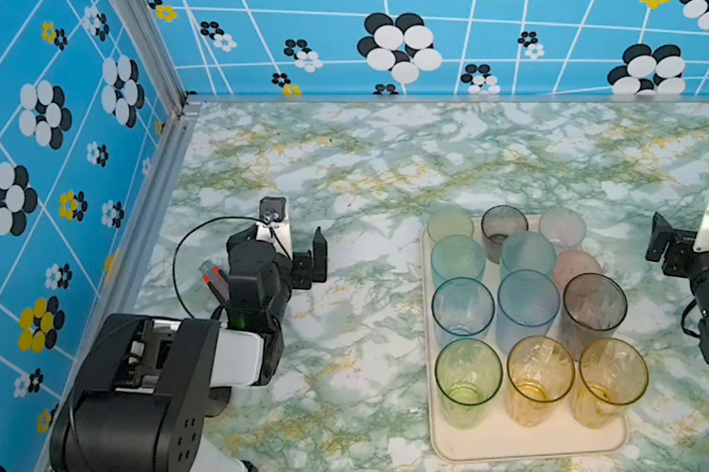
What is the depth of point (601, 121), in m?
1.190
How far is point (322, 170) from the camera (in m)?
1.119
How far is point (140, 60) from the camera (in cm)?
114.2
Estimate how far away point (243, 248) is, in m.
0.750
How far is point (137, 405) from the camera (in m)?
0.466
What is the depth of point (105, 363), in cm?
48.7
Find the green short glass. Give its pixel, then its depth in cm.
(465, 382), 85.7 cm
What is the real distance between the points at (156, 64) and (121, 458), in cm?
90.1
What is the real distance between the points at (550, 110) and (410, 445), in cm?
67.8
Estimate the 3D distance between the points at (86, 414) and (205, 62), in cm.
86.0
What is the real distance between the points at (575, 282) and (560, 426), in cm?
20.2
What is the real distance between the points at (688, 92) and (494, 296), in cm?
70.7
